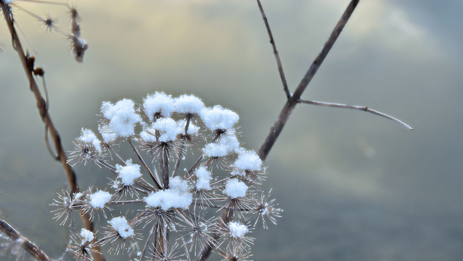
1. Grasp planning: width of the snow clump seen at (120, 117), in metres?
I'd put it at 0.018 metres.
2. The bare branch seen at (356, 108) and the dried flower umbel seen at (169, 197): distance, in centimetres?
That's roughly 9.0 centimetres.
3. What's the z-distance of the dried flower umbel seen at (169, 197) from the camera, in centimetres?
About 18.1 centimetres.
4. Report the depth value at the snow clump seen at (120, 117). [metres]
Roughly 0.190 metres.
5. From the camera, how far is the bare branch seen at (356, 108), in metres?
0.194 metres or so.
